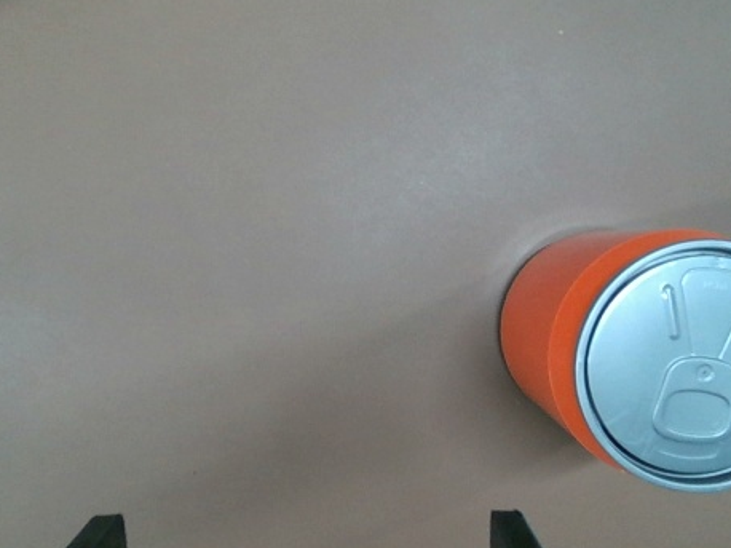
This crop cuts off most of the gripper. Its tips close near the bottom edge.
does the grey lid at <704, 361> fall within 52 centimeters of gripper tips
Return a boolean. true
